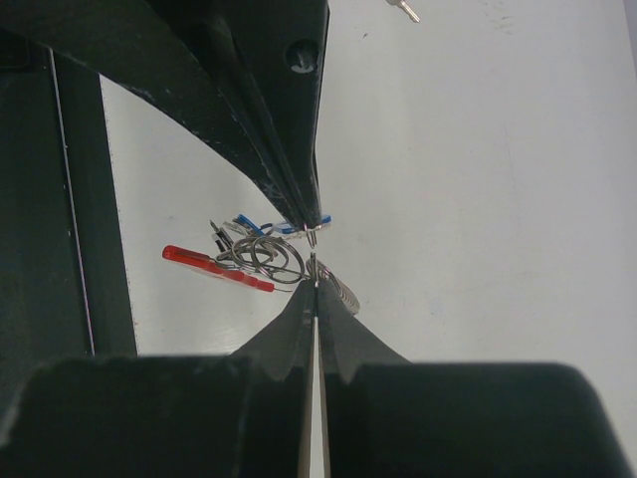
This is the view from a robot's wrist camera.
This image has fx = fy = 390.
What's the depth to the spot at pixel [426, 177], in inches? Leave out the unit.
17.3
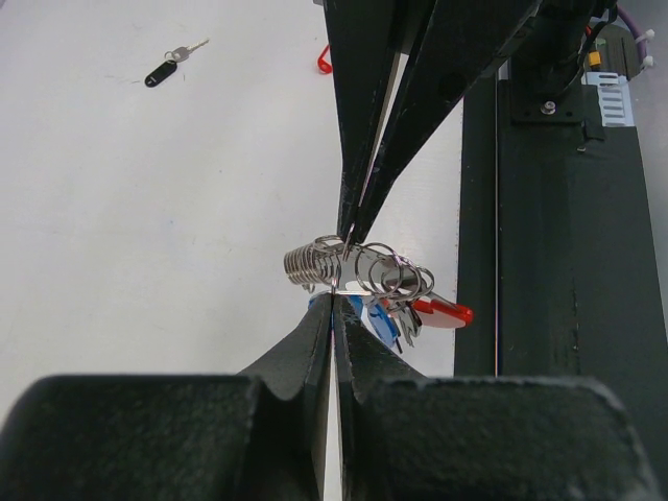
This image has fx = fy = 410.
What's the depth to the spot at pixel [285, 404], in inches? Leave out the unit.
1.7
